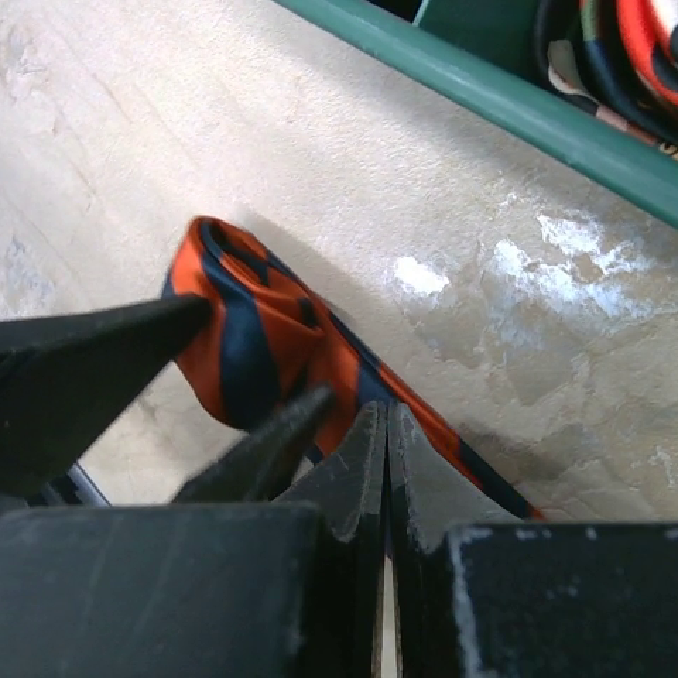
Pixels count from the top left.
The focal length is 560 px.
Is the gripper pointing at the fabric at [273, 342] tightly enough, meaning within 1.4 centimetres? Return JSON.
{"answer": false}
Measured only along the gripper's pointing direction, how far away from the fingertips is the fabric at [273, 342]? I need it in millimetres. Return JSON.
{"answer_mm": 28}
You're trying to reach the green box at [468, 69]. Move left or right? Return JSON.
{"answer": "right"}
